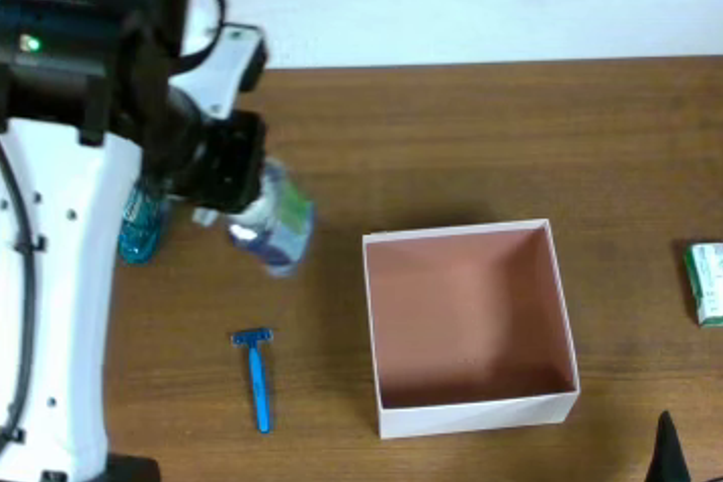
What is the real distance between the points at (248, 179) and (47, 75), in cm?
18.1
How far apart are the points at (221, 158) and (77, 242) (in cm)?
18.2
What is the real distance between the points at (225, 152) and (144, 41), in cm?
15.9
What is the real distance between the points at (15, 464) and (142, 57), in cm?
21.2
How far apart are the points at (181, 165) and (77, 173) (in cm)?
13.7
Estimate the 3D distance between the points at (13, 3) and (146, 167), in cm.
14.0
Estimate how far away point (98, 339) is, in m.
0.487
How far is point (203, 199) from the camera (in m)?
0.614
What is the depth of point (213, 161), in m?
0.605
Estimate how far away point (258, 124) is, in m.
0.610
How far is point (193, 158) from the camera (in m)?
0.583
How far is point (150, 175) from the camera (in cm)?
58.2
